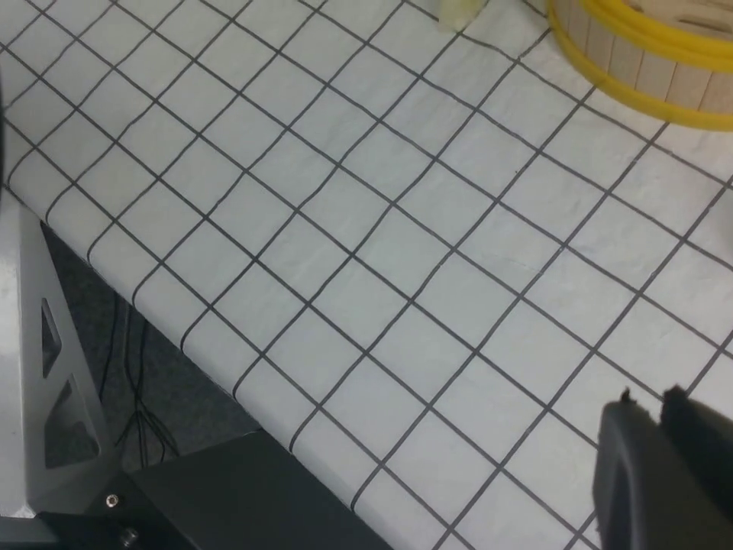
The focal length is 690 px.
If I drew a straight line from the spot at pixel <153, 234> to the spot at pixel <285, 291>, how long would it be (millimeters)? The direct distance between the spot at pixel <153, 234> and the spot at pixel <285, 291> works out to 105 mm.
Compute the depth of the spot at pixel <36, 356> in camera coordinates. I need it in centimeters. The spot at pixel <36, 356> appears at a camera distance of 53.5 cm.
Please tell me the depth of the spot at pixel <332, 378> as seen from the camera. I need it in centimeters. The range from the camera to the spot at pixel <332, 378> is 39.6 cm.
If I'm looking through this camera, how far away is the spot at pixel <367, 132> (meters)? In this image, the depth of the spot at pixel <367, 132> is roughly 0.450 m.
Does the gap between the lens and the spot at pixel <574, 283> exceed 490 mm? no
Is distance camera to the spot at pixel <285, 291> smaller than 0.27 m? no
